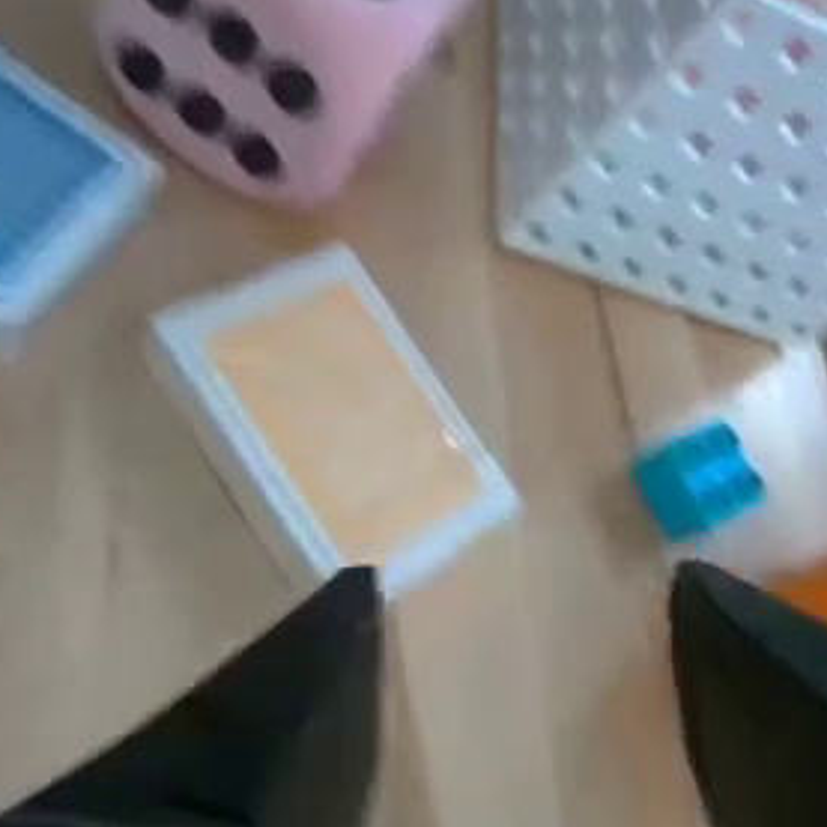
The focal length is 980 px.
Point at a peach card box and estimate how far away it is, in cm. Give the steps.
Position in the image: (359, 473)
Edges: (233, 287), (430, 576)
Apparent size = sqrt((430 - 233)^2 + (576 - 287)^2) = 350 px
Physical size ≈ 9.2 cm
Distance = focal length * physical size / apparent size = 980 * 9.2 / 350 = 25.8 cm
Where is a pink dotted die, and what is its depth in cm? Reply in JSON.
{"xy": [273, 22], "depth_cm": 23.8}
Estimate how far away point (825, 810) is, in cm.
7.2
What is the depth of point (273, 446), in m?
0.247
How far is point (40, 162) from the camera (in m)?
0.247
